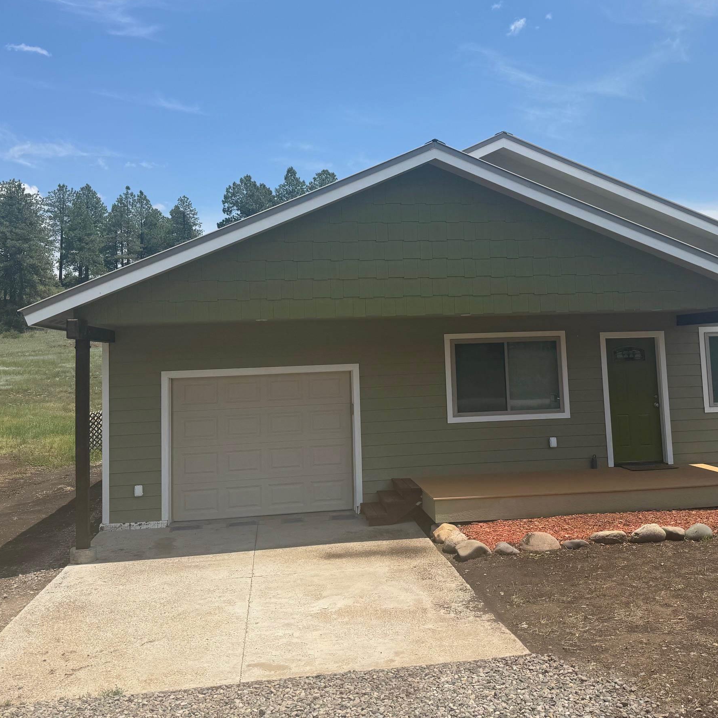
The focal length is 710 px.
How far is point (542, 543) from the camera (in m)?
7.05
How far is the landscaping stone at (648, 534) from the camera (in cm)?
723.0
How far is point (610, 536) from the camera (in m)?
7.20
